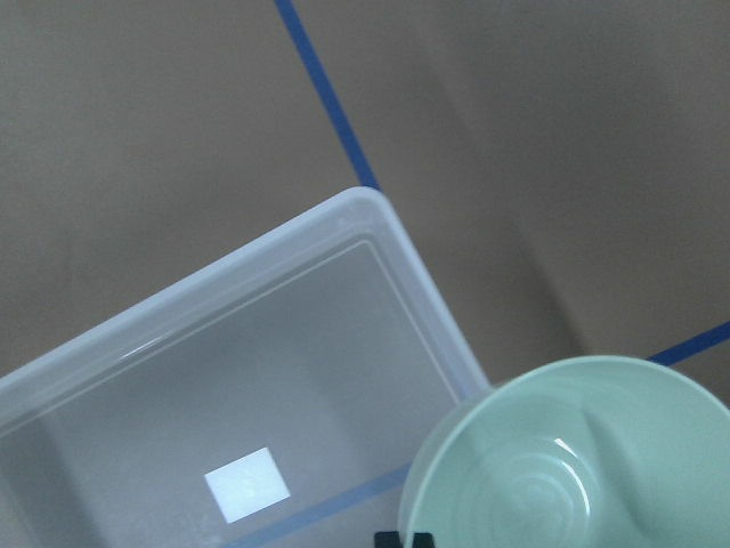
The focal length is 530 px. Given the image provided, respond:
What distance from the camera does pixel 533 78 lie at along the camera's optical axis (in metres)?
0.34

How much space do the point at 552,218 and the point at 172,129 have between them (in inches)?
9.86

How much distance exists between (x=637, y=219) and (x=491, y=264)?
0.10 meters

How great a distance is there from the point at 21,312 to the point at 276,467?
0.20 meters

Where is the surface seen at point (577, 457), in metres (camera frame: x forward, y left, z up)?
(0.219, -0.088, -0.074)

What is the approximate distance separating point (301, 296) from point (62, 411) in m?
0.17

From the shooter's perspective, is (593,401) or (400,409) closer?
(593,401)

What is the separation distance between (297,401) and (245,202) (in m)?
0.13

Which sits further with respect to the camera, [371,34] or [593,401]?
[371,34]

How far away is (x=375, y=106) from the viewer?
1.114 ft

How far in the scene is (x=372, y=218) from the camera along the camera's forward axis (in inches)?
13.32

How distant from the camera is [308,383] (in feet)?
1.11

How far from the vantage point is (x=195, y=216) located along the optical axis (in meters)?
0.34

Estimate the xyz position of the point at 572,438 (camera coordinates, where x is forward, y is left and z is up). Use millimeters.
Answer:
(219, -85, -67)

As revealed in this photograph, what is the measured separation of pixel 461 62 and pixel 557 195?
104 millimetres

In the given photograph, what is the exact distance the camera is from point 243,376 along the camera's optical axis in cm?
34.1

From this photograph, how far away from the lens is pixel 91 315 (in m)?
0.35

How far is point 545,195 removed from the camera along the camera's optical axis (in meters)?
0.34

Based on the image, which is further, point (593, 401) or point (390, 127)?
point (390, 127)

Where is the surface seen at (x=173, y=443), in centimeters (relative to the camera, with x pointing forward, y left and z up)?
(34.3, 12.4, -10.7)

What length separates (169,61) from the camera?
0.34 meters
